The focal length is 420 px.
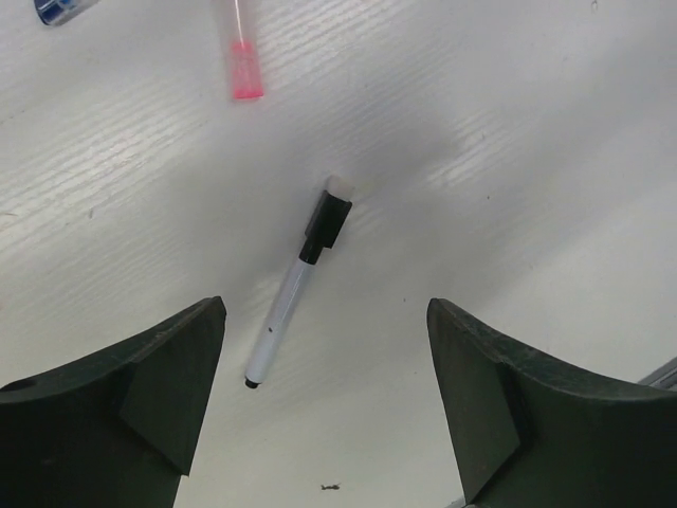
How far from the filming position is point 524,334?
9.60 inches

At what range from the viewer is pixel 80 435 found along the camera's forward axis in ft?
0.231

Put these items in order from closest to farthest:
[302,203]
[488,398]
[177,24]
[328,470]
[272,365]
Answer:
1. [488,398]
2. [177,24]
3. [302,203]
4. [272,365]
5. [328,470]

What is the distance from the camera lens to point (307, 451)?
0.764 feet

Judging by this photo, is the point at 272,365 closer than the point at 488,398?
No

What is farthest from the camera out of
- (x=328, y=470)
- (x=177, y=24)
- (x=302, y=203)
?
(x=328, y=470)

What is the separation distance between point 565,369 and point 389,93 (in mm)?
141

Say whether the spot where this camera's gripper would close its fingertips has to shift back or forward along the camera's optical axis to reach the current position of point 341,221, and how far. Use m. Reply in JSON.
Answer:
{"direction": "forward", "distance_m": 0.034}

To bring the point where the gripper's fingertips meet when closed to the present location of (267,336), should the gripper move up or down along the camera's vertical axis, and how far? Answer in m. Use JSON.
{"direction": "down", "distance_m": 0.021}

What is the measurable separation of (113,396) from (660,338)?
12.74 inches

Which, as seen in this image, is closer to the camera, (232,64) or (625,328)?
(232,64)

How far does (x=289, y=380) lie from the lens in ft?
0.707

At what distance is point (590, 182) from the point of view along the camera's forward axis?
222 millimetres

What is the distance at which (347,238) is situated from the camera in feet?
0.652

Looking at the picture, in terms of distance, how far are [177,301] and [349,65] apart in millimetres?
129

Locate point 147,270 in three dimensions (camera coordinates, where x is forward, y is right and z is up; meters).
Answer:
(0.182, -0.085, -0.005)

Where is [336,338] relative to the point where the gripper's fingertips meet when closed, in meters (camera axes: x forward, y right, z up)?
(0.065, 0.003, -0.024)

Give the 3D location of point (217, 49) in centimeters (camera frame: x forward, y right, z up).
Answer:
(16.2, -4.9, 8.3)

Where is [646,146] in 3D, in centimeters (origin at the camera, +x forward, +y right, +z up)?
(22.4, 16.7, 6.2)

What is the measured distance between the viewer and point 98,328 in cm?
18.4

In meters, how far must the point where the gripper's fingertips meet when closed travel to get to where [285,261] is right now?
0.053

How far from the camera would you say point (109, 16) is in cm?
15.0

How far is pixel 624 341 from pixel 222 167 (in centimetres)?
26.8

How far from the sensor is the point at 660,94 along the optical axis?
0.216m

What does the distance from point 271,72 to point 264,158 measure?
35 mm

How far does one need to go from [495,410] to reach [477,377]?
0.012m
